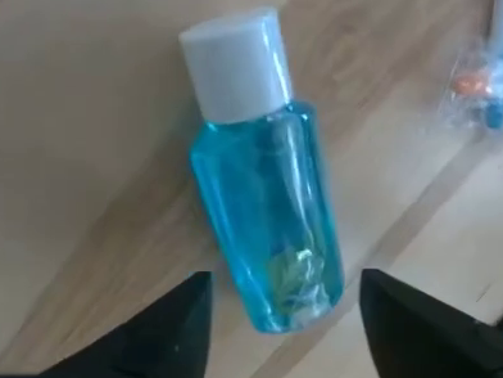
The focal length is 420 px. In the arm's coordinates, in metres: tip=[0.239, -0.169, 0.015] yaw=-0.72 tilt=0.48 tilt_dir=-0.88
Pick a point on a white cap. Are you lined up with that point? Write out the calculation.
White cap: pixel (239, 68)
Where the gripper would land: (266, 256)
Gap right in the picture ≈ -0.009 m
Gap up in the picture ≈ 0.052 m
Picture right, in the arm's axes = (cos(yaw), sin(yaw)) = (cos(-0.72), sin(-0.72)) = (0.752, -0.659)
Picture up, in the arm's axes = (-sin(yaw), cos(yaw)) = (0.659, 0.752)
Move = gap right × picture right + gap up × picture up = -0.009 × (0.752, -0.659) + 0.052 × (0.659, 0.752) = (0.028, 0.045) m
Goal = tip + move = (0.239, -0.169) + (0.028, 0.045) = (0.267, -0.124) m
Distance to move = √(0.028² + 0.045²) = 0.053 m
Lined up (within 0.02 m)? 0.053 ≥ 0.02, so no
